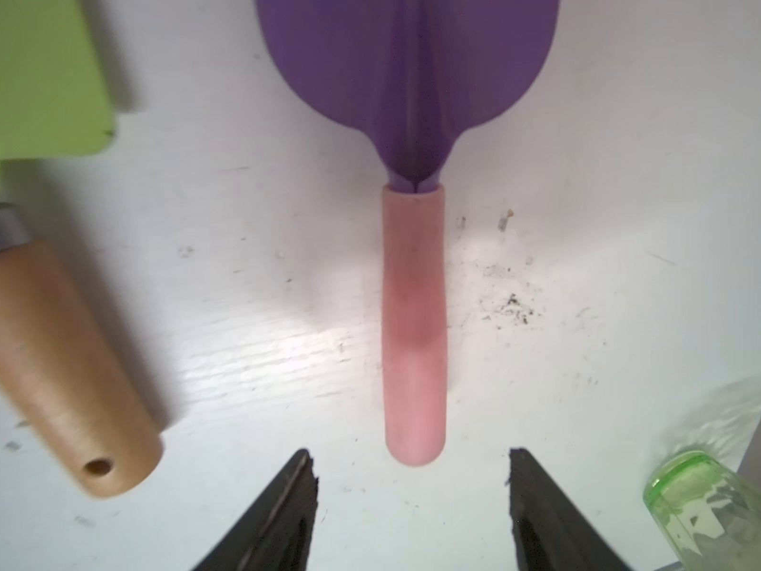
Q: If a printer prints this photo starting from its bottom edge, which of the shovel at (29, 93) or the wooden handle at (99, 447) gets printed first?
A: the wooden handle
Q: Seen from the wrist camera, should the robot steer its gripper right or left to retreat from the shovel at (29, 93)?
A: right
